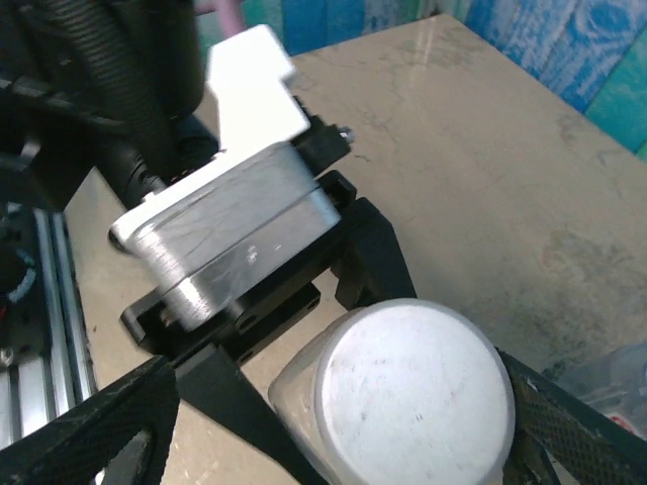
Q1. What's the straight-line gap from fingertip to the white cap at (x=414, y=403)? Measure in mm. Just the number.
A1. 26

